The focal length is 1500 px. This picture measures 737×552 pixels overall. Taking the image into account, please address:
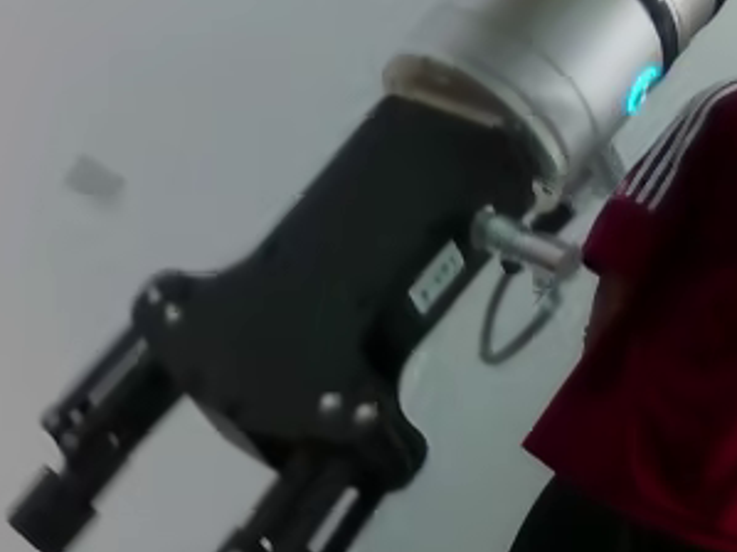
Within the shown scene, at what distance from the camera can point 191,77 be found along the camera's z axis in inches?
32.22

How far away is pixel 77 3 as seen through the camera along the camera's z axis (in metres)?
0.818

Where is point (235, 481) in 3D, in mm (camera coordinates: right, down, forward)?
(-73, 114, 822)

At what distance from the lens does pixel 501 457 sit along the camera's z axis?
2.705 meters

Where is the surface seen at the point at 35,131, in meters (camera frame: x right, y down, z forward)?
(-0.182, -0.080, 0.818)

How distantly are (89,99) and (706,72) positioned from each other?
1894 millimetres

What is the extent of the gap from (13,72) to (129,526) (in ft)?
0.848

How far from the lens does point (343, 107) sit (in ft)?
2.686

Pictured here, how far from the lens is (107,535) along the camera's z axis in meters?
0.821

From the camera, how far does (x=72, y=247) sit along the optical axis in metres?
0.819

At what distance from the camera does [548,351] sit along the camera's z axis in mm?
2719

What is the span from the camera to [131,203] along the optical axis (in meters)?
0.819

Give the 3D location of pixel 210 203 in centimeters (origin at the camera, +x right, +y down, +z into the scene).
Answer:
(-8.6, -4.0, 81.9)

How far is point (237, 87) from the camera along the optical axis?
81.8 centimetres
